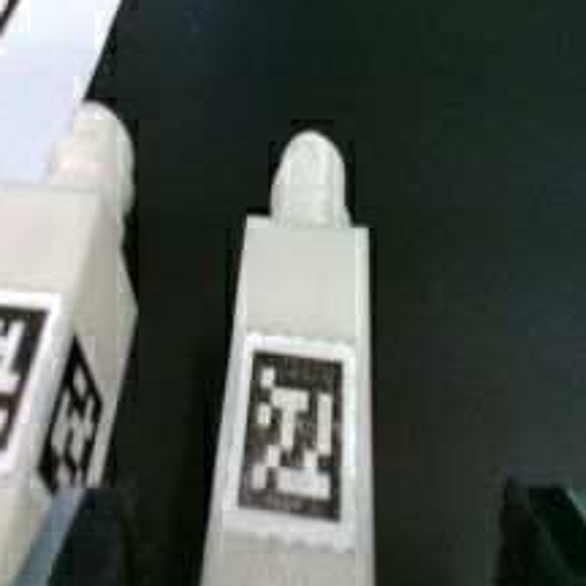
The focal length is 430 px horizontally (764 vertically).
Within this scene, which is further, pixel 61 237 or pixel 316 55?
pixel 316 55

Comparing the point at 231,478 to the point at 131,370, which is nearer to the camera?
the point at 231,478

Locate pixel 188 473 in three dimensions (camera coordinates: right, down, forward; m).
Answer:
(-0.028, 0.027, 0.115)

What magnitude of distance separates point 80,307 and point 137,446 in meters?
0.029

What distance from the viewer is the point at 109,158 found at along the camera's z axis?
0.126 meters

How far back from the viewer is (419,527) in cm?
10.9

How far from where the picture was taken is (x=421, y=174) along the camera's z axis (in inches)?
6.06

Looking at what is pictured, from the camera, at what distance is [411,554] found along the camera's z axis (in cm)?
10.7

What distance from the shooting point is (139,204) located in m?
0.150

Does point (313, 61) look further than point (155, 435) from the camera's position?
Yes

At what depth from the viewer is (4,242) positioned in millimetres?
103

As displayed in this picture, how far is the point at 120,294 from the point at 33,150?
70mm

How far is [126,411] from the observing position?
12.2 cm

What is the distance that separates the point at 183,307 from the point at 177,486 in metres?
0.033

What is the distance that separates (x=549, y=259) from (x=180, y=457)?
120 millimetres

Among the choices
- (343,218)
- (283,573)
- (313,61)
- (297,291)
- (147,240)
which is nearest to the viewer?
(283,573)

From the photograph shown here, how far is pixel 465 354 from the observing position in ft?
0.418

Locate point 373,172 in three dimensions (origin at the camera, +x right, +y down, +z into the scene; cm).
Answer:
(2.9, -2.5, 15.5)

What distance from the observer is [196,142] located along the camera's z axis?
16.1cm

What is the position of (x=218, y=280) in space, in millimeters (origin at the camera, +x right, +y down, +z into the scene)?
(-24, -2, 138)

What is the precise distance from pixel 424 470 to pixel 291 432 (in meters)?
0.048

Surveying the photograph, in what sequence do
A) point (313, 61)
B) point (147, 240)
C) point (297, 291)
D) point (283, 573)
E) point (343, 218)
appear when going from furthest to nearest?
point (313, 61)
point (147, 240)
point (343, 218)
point (297, 291)
point (283, 573)

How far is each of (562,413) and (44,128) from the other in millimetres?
184
